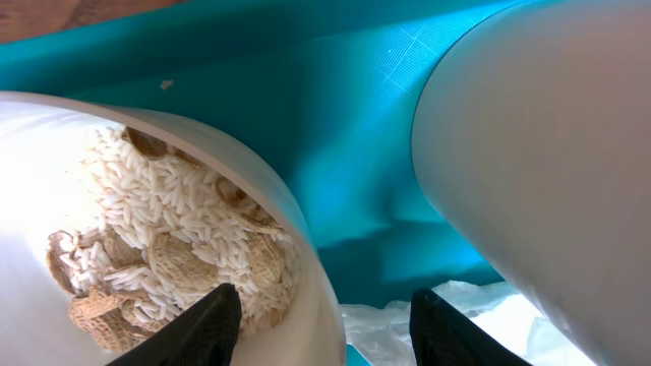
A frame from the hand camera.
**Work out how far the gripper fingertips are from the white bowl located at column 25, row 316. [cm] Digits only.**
9.8

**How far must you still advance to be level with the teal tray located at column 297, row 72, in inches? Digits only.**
1.2

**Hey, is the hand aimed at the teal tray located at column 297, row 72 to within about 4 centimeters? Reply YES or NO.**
NO

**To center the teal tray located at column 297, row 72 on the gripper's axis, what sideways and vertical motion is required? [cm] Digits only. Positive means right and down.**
[-0.8, -5.9]

